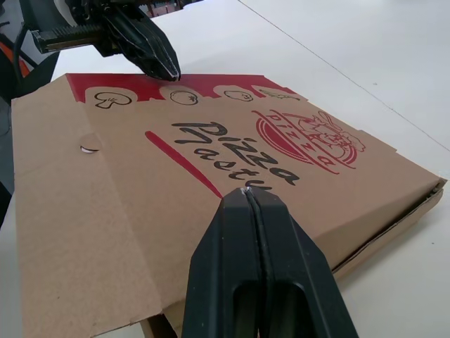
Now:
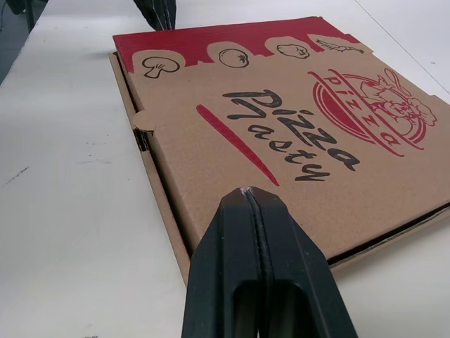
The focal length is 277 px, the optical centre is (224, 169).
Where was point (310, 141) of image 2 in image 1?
[253, 161]
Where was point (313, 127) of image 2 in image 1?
[256, 151]
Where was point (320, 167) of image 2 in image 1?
[263, 182]
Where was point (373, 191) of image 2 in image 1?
[311, 194]
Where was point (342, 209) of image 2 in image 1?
hidden
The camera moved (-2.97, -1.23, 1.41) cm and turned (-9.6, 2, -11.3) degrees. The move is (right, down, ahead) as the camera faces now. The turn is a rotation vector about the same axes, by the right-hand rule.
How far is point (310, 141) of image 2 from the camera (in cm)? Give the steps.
Same point in image 1: (253, 161)
Lens distortion: small
Corrected for the turn = (253, 161) rotated by (9.6, -2, 11.3) degrees = (249, 119)
Parallax in x = 249 − 310 = -61 px
Pixels from centre = 249 − 224 = 25 px
Depth = (focal length × move right − pixels from centre × move ahead) ÷ parallax = (277 × (-2.97) − 25 × 1.41) ÷ (-61) = (-822.69 − 35.25) ÷ (-61) = -857.94 ÷ (-61) = 14.1 cm
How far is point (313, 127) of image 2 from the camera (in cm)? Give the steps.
Same point in image 1: (256, 151)
Lens distortion: small
Corrected for the turn = (256, 151) rotated by (9.6, -2, 11.3) degrees = (255, 110)
Parallax in x = 255 − 313 = -58 px
Pixels from centre = 255 − 224 = 31 px
Depth = (focal length × move right − pixels from centre × move ahead) ÷ parallax = (277 × (-2.97) − 31 × 1.41) ÷ (-58) = (-822.69 − 43.71) ÷ (-58) = -866.4 ÷ (-58) = 14.9 cm
